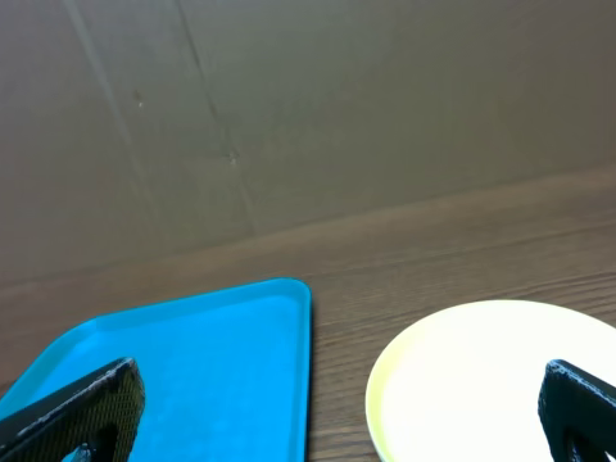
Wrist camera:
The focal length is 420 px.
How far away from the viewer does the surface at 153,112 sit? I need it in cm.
That's 59.5 centimeters.

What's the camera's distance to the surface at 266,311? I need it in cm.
Depth: 46.1 centimeters.

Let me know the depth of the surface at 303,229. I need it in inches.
That's 25.2 inches.

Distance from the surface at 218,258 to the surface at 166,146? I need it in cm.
They're about 17.8 centimeters apart.

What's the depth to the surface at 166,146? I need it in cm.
61.5 centimeters or so.

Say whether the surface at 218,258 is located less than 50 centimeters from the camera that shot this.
No

